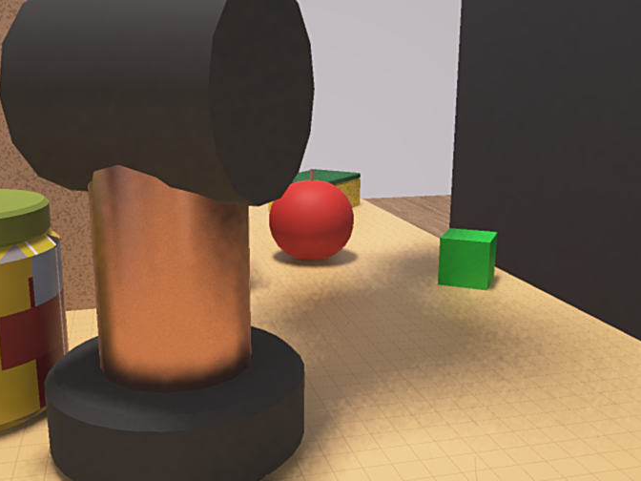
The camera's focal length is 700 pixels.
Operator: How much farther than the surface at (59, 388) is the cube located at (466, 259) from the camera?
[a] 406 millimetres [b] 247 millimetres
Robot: [b]
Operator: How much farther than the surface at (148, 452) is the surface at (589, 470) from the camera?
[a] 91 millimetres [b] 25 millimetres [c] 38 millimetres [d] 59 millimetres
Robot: [c]
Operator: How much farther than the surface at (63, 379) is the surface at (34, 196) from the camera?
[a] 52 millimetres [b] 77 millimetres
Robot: [a]
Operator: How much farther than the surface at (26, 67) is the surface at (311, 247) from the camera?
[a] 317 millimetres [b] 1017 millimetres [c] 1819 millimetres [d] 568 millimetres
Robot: [a]
